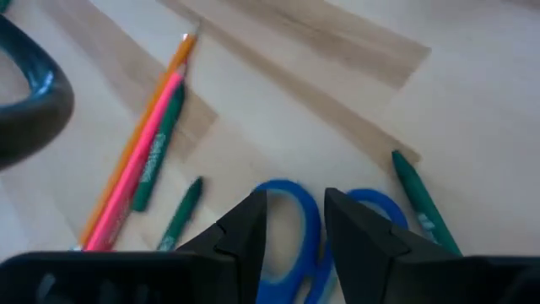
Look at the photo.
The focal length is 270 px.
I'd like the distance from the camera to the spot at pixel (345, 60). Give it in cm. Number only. 14.1
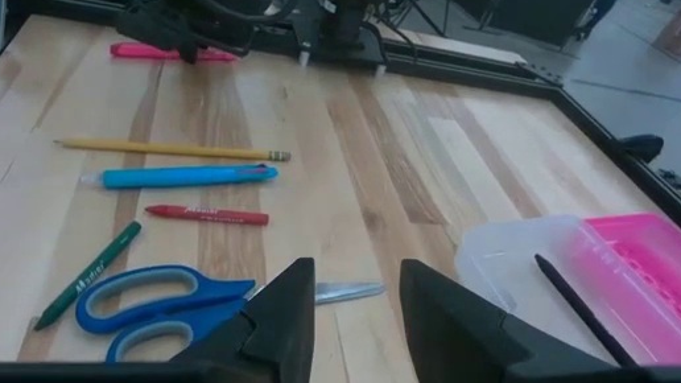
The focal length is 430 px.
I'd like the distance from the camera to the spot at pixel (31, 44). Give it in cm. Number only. 41.3
